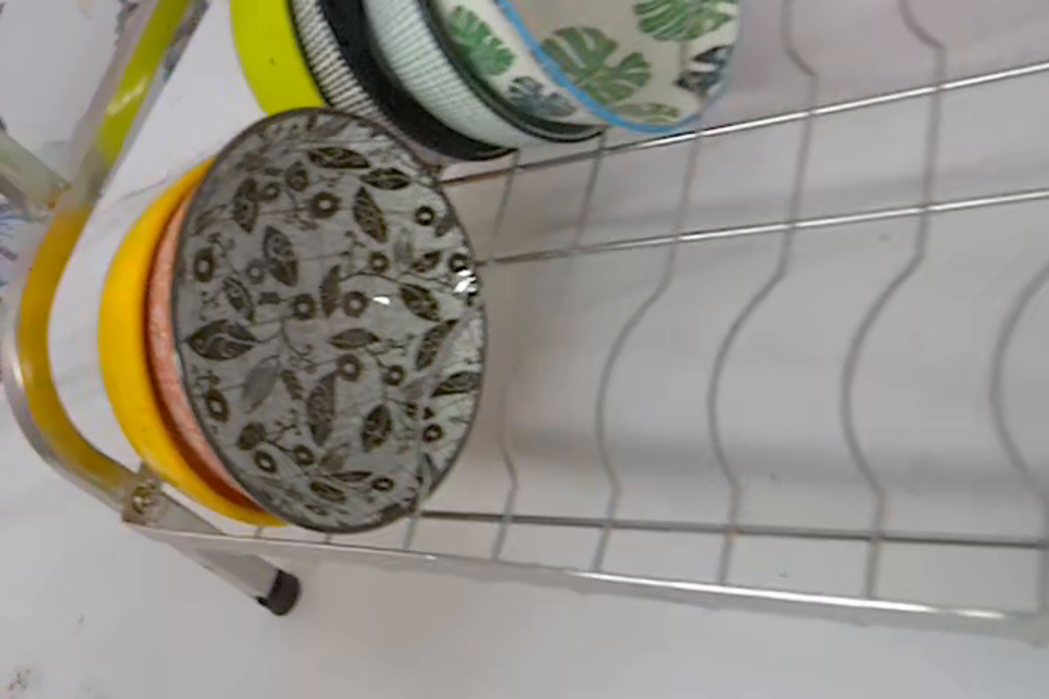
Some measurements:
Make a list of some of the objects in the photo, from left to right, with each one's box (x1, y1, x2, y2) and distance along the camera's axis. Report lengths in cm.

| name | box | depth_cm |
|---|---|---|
| yellow bowl | [98, 162, 280, 526] | 29.7 |
| black patterned bowl | [170, 110, 486, 534] | 36.3 |

